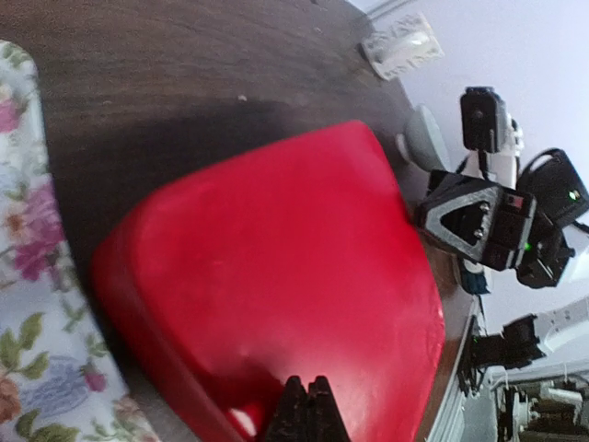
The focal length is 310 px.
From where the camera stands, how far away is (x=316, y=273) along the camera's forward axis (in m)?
0.116

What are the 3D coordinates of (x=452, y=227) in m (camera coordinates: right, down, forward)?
(0.123, -0.002, 0.235)

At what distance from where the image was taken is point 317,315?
11.1 cm

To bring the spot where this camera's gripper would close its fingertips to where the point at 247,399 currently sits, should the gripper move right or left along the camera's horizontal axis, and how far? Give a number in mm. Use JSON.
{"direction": "left", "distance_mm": 17}

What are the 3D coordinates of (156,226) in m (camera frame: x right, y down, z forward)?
(-0.037, -0.001, 0.074)

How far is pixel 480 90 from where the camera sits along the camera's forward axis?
19.9 centimetres

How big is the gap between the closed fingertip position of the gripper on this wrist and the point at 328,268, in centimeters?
4.9

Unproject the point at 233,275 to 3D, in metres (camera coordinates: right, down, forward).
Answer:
(-0.020, 0.013, 0.088)

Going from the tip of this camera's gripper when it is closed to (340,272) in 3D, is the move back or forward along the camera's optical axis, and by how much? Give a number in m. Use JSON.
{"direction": "forward", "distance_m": 0.034}

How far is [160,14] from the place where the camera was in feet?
0.534

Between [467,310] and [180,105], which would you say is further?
[467,310]

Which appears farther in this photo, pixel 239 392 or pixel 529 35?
pixel 529 35

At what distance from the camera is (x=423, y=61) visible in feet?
1.425

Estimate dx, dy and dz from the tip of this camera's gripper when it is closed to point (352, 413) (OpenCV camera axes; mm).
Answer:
(19, 21, 16)

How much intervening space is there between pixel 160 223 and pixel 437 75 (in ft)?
2.404

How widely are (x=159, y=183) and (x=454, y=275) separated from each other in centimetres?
53.2

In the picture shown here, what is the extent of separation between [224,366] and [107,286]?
0.049m

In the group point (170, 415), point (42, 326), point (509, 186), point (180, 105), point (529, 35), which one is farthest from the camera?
point (529, 35)

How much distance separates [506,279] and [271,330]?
0.747 metres

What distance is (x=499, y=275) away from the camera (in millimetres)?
645

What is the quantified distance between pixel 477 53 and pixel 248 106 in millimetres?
626

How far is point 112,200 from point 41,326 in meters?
0.064

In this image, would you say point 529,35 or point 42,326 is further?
point 529,35

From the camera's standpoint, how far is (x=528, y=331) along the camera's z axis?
1.375 ft

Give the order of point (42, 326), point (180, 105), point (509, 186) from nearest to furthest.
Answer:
1. point (42, 326)
2. point (180, 105)
3. point (509, 186)

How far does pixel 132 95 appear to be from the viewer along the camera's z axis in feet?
0.461

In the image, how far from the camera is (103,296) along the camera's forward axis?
0.096m
